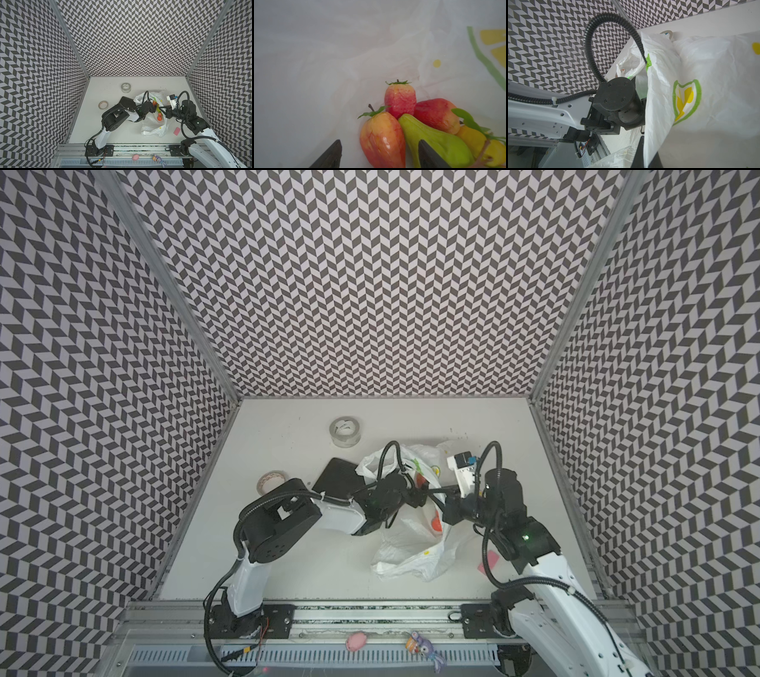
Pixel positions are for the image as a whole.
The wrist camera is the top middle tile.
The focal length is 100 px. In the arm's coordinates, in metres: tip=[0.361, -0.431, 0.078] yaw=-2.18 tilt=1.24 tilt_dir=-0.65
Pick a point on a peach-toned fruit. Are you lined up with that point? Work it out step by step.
Peach-toned fruit: pixel (382, 140)
Spot straight below the gripper: (372, 156)
Offset right in the picture ≈ 0.009 m
Offset up in the picture ≈ 0.011 m
Picture right, in the arm's axes = (cos(yaw), sin(yaw)) = (cos(-2.18), sin(-2.18)) = (-0.572, -0.820)
Picture up, in the arm's axes = (-sin(yaw), cos(yaw)) = (0.820, -0.572)
Move = offset right * picture right + offset up * picture up = 0.009 * (-0.572, -0.820) + 0.011 * (0.820, -0.572) = (0.004, -0.014) m
Target = tip + move = (0.361, -0.431) + (0.004, -0.014) = (0.365, -0.445) m
Length of the move = sqrt(0.004^2 + (-0.014)^2) = 0.015 m
Lined up (within 0.02 m)? 0.015 < 0.02, so yes
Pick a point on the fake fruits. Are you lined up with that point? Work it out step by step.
Fake fruits: pixel (435, 114)
Spot straight below the gripper: (372, 156)
Offset right in the picture ≈ 0.096 m
Offset up in the picture ≈ 0.051 m
Picture right, in the arm's axes = (cos(yaw), sin(yaw)) = (cos(-2.18), sin(-2.18)) = (-0.572, -0.820)
Picture up, in the arm's axes = (-sin(yaw), cos(yaw)) = (0.820, -0.572)
Move = offset right * picture right + offset up * picture up = 0.096 * (-0.572, -0.820) + 0.051 * (0.820, -0.572) = (-0.013, -0.108) m
Target = tip + move = (0.361, -0.431) + (-0.013, -0.108) = (0.348, -0.539) m
Length of the move = sqrt((-0.013)^2 + (-0.108)^2) = 0.109 m
Lined up (within 0.02 m)? 0.109 >= 0.02, so no
